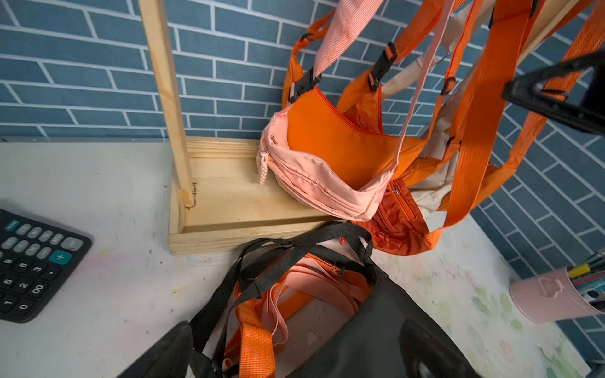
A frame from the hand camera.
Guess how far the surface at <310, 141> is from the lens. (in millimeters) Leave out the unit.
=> 440
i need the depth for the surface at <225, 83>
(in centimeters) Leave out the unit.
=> 47.7
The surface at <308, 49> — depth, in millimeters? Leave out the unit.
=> 464
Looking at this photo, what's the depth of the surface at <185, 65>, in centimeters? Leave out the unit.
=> 42.7
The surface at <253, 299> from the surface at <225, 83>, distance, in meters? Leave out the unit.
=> 0.429
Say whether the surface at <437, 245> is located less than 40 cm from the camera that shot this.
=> No
